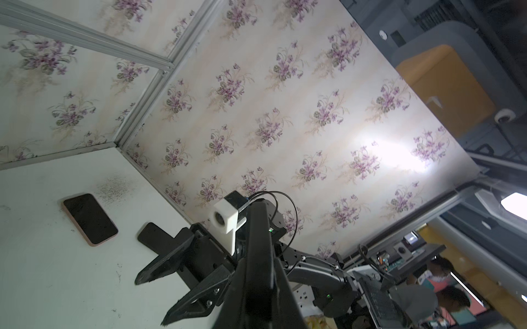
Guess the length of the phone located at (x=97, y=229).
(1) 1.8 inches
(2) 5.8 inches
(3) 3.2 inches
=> 2
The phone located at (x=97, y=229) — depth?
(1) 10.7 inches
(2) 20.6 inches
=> 2
